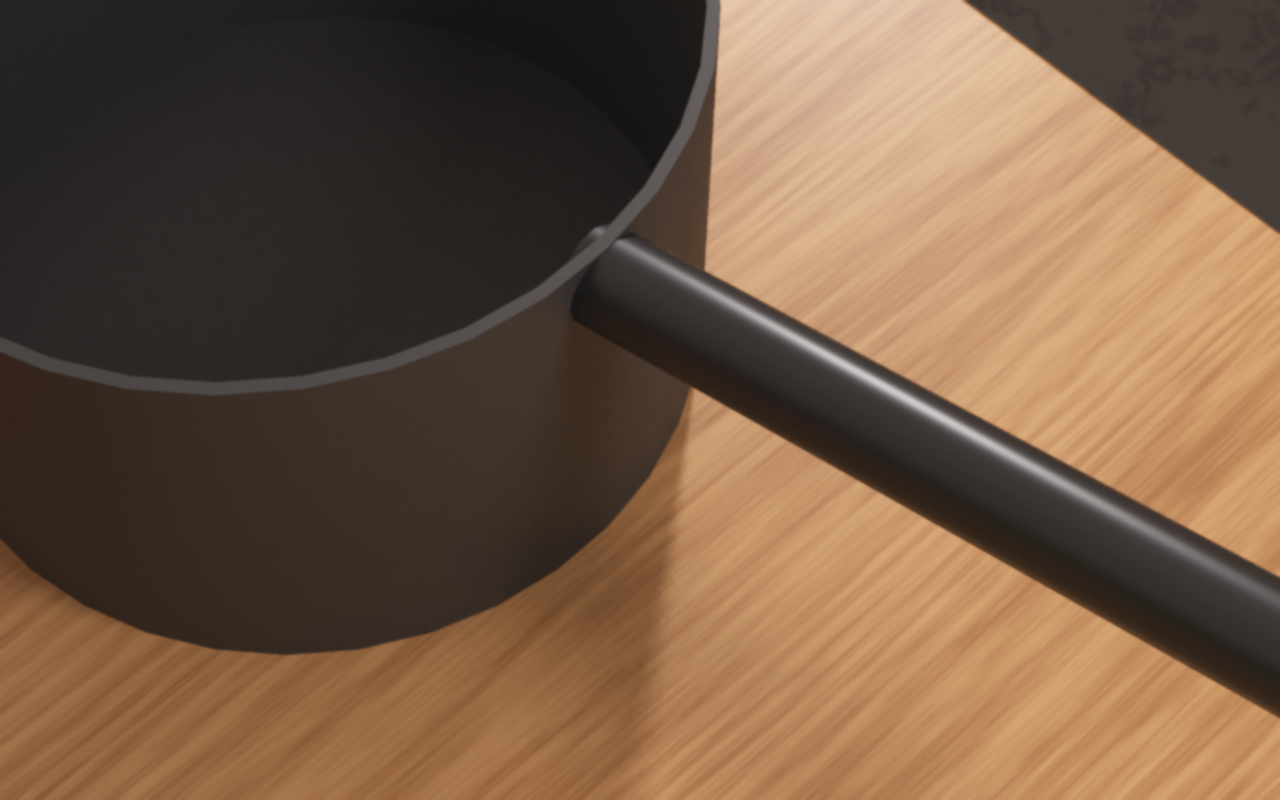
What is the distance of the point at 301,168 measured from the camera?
700 mm

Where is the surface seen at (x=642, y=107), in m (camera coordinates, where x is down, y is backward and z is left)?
(-0.074, -0.685, -0.001)

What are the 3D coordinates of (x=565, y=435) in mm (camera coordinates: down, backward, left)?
(8, -592, 16)

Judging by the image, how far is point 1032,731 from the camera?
614 mm

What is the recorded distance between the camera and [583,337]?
566mm

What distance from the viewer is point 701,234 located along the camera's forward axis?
0.617 metres

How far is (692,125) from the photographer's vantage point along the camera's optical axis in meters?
0.564

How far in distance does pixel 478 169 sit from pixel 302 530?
0.153m

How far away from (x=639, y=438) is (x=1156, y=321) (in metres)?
0.140

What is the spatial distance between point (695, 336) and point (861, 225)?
0.559ft

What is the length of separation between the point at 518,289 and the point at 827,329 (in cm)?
7.8

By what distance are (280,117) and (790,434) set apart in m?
0.237

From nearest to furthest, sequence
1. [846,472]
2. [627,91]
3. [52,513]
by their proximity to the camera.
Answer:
[846,472] < [52,513] < [627,91]

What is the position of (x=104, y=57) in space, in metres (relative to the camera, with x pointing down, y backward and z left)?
(-0.090, -0.710, 0.141)

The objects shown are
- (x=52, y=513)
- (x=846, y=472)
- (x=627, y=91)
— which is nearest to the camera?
(x=846, y=472)

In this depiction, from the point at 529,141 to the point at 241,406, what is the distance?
19.0 cm

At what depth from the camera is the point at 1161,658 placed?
2.048 feet

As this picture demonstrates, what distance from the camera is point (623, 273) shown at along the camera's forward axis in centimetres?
54.3

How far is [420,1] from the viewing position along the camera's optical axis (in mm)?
718

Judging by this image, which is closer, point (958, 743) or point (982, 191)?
point (958, 743)

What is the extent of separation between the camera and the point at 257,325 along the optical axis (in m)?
0.673
